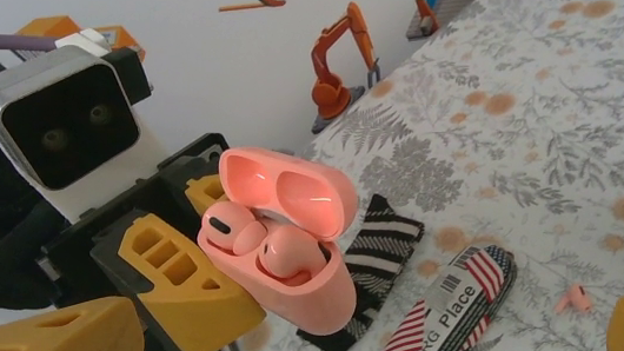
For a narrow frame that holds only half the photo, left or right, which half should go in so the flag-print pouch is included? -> Right
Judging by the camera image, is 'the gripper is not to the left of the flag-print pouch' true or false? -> False
